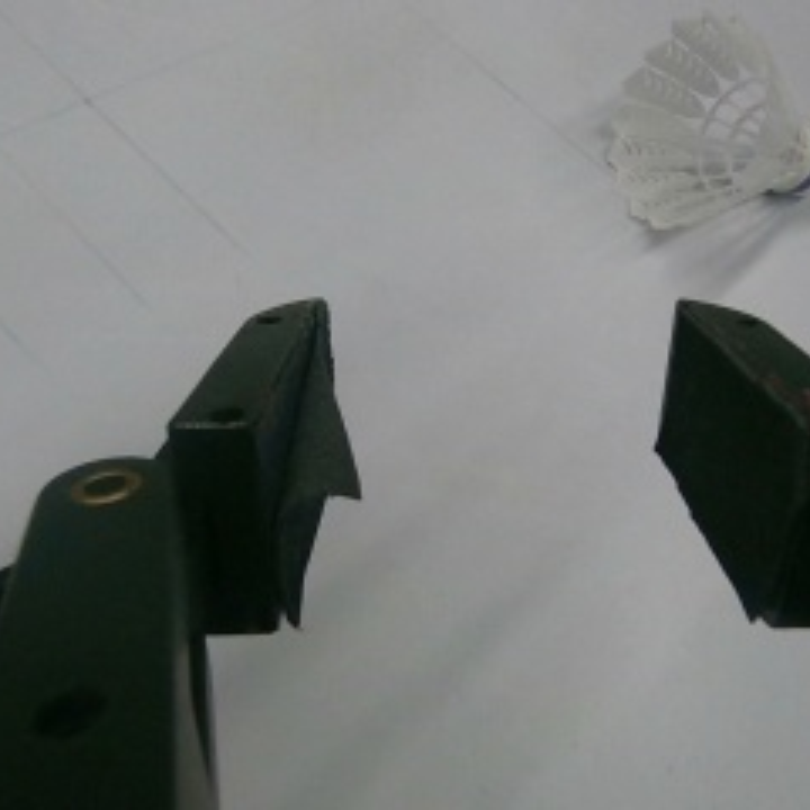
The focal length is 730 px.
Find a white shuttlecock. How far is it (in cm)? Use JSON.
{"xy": [713, 143], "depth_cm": 26.0}
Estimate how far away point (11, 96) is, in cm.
21.3
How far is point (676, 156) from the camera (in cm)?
26.0
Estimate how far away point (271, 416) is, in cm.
8.4
